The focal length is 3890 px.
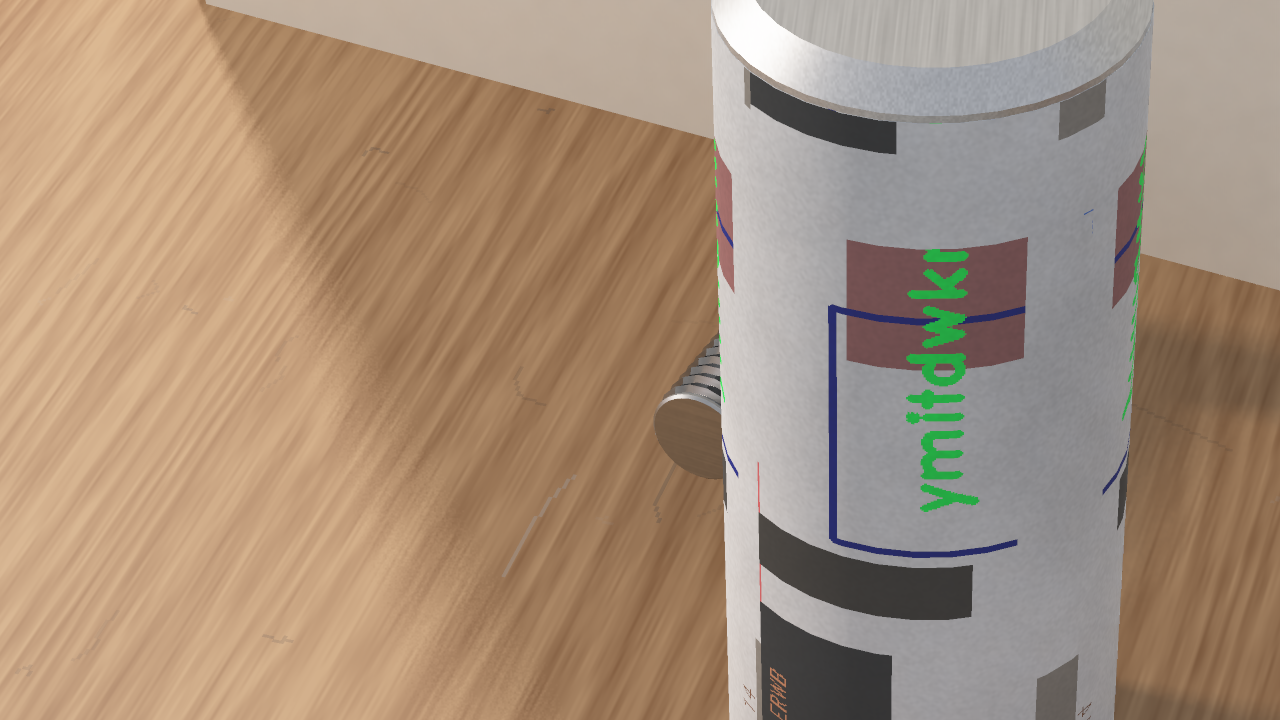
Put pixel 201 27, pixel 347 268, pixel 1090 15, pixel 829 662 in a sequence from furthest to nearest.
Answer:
pixel 201 27 > pixel 347 268 > pixel 829 662 > pixel 1090 15

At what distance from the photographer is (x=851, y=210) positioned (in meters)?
0.46

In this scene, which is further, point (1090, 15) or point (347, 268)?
point (347, 268)

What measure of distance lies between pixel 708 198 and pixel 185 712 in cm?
14.6

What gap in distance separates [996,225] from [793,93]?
29 millimetres

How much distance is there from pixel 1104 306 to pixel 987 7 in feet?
0.14

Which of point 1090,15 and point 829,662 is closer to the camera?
point 1090,15

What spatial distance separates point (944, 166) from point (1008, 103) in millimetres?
11

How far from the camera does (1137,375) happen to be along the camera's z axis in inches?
24.25

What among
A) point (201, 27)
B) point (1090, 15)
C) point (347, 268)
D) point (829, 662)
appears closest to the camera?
point (1090, 15)

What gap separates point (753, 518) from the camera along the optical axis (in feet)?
1.64

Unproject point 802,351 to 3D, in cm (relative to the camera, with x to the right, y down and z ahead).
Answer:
(2.0, -0.1, 47.4)

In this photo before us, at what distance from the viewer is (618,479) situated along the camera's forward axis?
1.969 ft

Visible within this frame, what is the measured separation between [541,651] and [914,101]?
15.0 centimetres

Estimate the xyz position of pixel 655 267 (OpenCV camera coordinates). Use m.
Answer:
(0.003, -0.015, 0.643)

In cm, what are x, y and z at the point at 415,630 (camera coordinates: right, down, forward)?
(-3.3, 4.0, 57.4)

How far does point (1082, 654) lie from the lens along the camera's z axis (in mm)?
509

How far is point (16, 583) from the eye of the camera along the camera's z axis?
23.05 inches

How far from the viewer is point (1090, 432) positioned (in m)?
0.49

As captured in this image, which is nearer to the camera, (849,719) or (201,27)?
(849,719)

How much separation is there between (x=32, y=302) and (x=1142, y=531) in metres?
0.19

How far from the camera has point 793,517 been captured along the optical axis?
0.49 metres

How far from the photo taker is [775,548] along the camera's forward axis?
0.50m
